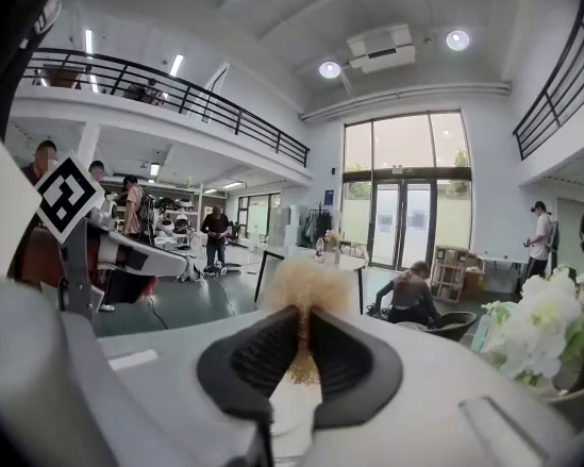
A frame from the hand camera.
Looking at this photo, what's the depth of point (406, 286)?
1.28 meters.
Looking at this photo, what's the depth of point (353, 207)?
4.59 meters.
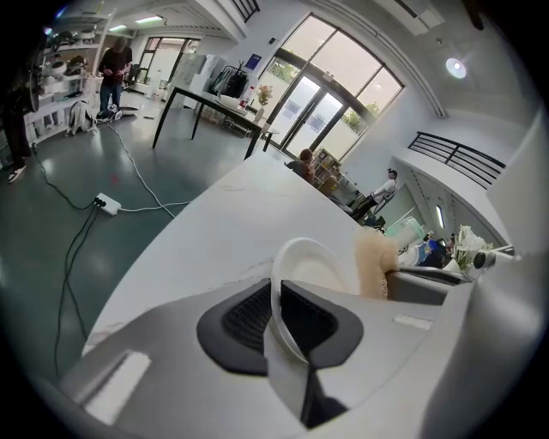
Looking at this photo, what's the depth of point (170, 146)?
1.31 meters.
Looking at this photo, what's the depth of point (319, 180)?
3.00 meters.
